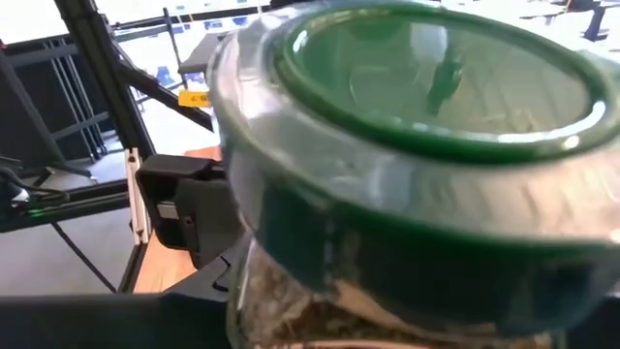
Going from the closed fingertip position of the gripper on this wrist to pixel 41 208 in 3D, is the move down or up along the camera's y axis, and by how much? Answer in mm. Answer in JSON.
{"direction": "down", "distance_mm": 47}

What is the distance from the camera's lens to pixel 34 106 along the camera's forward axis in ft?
5.851

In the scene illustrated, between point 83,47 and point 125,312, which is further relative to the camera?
point 83,47

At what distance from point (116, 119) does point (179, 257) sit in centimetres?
22.6

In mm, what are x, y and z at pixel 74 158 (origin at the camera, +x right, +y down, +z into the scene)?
(-1540, -107, 1986)

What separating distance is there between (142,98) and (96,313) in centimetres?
51.7

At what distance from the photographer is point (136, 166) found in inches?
19.63

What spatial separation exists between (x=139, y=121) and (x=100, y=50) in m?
0.108

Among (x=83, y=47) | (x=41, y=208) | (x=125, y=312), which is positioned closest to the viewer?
(x=125, y=312)

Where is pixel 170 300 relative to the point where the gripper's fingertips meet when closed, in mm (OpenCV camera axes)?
(-28, -3, -71)

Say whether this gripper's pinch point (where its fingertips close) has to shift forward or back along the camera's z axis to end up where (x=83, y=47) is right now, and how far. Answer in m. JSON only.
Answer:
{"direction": "forward", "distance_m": 0.298}

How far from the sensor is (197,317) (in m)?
0.043

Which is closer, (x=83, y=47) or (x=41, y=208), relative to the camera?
(x=83, y=47)

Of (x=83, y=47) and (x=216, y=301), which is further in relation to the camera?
(x=83, y=47)

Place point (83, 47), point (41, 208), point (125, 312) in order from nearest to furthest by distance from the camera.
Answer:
point (125, 312)
point (83, 47)
point (41, 208)

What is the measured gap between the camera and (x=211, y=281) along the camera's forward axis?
0.206 ft

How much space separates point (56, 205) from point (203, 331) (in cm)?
75.6

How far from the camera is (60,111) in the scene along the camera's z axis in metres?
1.905

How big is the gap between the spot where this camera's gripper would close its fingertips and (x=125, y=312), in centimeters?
8.1

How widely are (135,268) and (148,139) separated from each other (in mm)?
199

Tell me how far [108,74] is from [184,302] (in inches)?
19.71

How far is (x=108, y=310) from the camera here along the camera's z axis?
0.113 ft

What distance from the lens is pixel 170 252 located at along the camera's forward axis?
0.471 metres

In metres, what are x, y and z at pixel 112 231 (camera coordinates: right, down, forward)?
(-0.357, 0.099, 0.550)

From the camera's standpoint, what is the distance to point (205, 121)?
19.72 inches

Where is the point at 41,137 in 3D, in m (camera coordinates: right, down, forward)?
(-1.564, -0.217, 1.774)

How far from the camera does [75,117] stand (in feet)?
6.504
